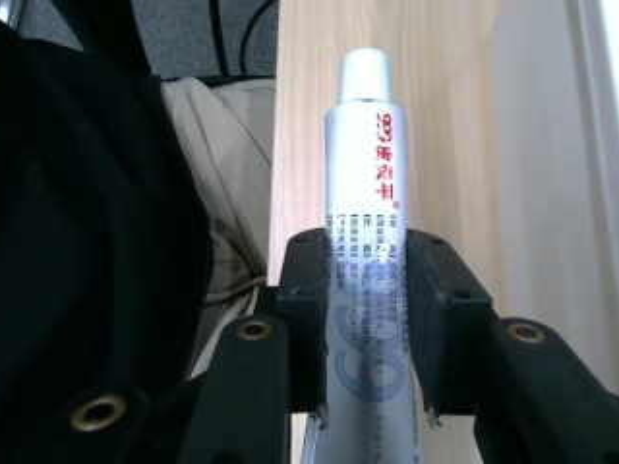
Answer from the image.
(1) Checking: how far is pixel column 89, row 62 from my camera right now?
[a] 8.2 cm
[b] 34.5 cm
[c] 21.4 cm
[d] 13.2 cm
Solution: b
(2) Report the depth value at pixel column 175, row 279.
[a] 16.3 cm
[b] 28.4 cm
Solution: b
(3) How far is pixel column 370, row 358 from where the picture was taken?
[a] 15.6 cm
[b] 8.0 cm
Solution: b
(4) Tell me the distance from the camera to pixel column 221, row 51.
[a] 30.5 cm
[b] 52.7 cm
Solution: b
